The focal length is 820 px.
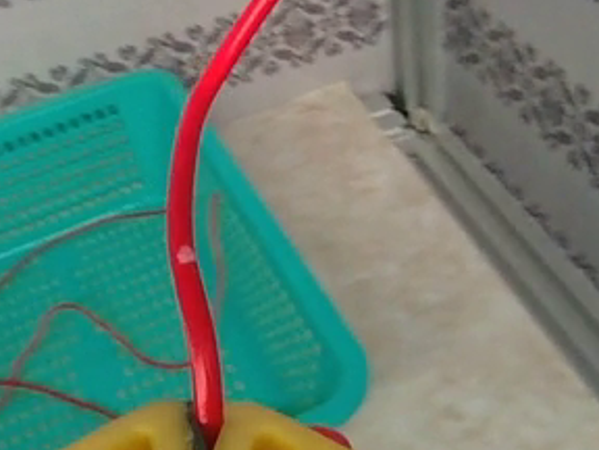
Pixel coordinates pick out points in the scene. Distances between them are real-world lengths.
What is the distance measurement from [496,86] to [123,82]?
29.3cm

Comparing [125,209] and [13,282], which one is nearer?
[13,282]

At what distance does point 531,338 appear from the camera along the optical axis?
0.545 m

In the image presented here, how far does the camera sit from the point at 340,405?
1.304 feet

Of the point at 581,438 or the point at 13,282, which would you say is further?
the point at 13,282

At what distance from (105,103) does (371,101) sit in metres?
0.267

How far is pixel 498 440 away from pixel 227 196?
213 mm

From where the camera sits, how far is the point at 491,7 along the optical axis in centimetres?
62.4

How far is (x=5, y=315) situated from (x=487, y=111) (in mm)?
417

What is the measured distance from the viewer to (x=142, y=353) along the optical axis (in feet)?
1.823

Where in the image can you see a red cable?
(184, 196)

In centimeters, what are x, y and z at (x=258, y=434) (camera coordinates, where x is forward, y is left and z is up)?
(8.5, 0.4, -2.1)

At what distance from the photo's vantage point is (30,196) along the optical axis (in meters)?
0.630

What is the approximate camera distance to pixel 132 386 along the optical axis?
538 millimetres

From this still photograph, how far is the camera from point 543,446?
0.491 meters

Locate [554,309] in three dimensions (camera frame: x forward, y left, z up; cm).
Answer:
(58.9, -17.1, -5.6)

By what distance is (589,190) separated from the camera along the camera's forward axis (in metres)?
0.590

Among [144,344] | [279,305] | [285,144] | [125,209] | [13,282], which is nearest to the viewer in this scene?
[279,305]
